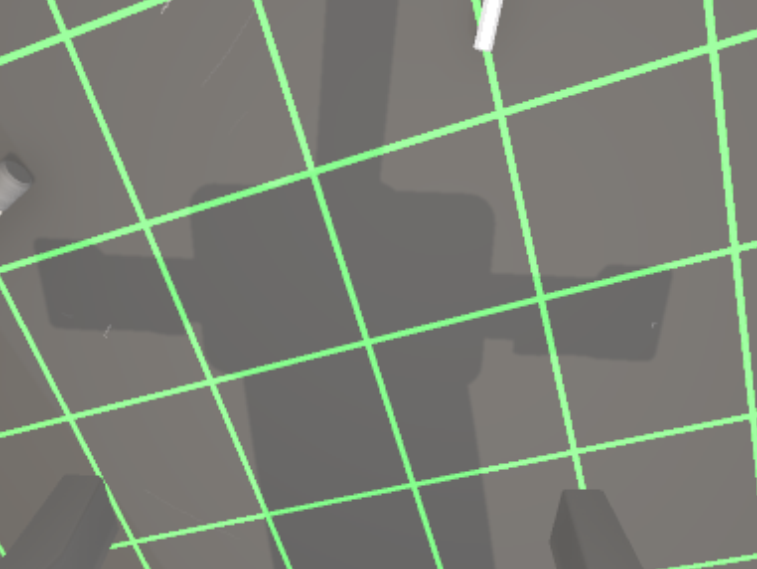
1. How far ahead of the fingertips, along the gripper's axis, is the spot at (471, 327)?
7.5 cm
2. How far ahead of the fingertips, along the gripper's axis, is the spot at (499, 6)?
9.0 cm
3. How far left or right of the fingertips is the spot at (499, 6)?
4.0 cm right
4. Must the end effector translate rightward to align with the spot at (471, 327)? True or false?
true
